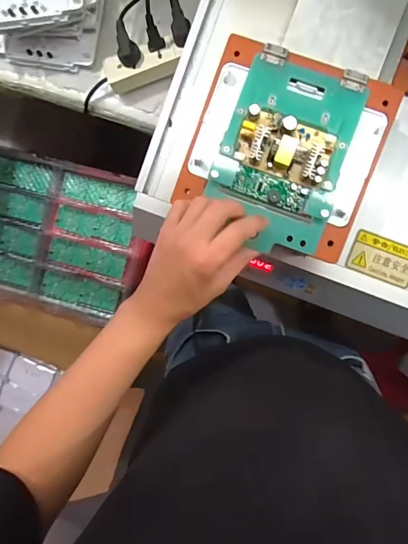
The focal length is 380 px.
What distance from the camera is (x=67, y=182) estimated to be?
3.082 feet

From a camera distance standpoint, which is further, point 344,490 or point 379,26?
point 379,26

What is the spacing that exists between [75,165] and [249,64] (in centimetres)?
64.7

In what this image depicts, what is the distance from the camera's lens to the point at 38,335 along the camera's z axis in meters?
1.274

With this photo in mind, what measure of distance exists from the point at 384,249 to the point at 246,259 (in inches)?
7.49

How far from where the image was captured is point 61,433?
34.4cm

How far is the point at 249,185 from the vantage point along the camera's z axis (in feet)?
1.360

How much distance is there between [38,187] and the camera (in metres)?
0.953

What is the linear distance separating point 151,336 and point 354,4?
0.441 m

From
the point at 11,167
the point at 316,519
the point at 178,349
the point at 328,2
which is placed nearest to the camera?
the point at 316,519

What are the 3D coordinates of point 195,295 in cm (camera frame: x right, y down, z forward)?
(-0.8, 2.3, 36.9)

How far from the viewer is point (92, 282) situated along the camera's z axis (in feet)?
3.160

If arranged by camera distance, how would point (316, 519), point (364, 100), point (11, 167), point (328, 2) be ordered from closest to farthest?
1. point (316, 519)
2. point (364, 100)
3. point (328, 2)
4. point (11, 167)

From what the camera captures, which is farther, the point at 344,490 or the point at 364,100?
the point at 364,100

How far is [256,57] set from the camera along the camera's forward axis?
40.4cm

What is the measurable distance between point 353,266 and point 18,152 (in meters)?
0.850

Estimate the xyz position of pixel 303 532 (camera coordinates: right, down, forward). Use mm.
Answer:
(80, 209, 307)

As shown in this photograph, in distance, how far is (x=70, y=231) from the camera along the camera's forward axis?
955mm

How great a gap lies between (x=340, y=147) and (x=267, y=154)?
0.077 meters

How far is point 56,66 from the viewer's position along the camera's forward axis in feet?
2.102

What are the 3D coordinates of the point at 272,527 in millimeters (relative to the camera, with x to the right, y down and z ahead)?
(55, 205, 307)

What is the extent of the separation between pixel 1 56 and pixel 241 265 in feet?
1.940

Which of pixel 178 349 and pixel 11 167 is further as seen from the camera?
pixel 11 167
